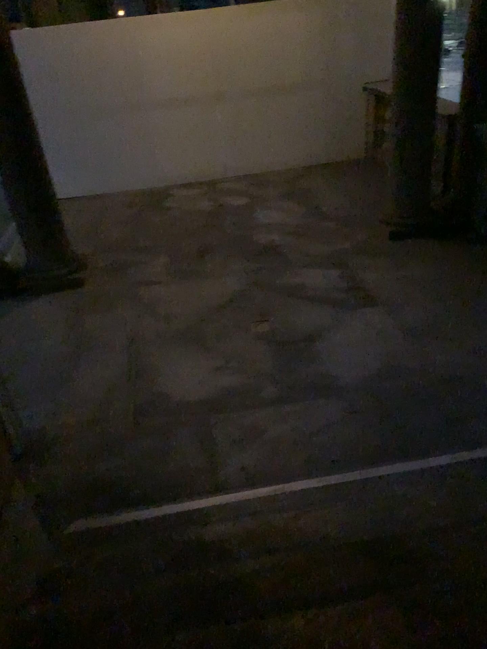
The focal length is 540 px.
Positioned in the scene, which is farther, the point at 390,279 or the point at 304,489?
the point at 390,279

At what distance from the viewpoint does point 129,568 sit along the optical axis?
2100 mm

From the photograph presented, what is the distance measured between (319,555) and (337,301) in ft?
8.80

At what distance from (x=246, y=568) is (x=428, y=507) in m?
0.82

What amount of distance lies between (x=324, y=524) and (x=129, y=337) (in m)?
2.48

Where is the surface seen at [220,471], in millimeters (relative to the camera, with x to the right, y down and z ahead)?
(-118, 836, 2916)

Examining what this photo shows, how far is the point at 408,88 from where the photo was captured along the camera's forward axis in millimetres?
4770

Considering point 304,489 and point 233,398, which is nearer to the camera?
point 304,489

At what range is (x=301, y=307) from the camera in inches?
173

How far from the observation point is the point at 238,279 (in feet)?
16.2

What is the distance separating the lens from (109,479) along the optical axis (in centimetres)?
295

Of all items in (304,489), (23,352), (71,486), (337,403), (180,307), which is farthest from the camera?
(180,307)

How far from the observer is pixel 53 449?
318 centimetres

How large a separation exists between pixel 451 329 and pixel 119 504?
2595 mm

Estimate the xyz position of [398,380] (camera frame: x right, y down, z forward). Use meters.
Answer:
(1.00, 0.40, 3.46)

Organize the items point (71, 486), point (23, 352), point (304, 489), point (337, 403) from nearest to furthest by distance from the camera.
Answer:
point (304, 489)
point (71, 486)
point (337, 403)
point (23, 352)

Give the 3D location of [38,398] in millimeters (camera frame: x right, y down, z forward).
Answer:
(-1377, 543, 3623)

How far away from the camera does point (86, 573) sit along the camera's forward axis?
204cm

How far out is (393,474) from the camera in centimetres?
255

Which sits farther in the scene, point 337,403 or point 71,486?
point 337,403

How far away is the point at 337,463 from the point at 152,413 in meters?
1.23

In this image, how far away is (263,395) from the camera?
3.46 meters

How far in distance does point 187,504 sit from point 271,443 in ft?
2.45
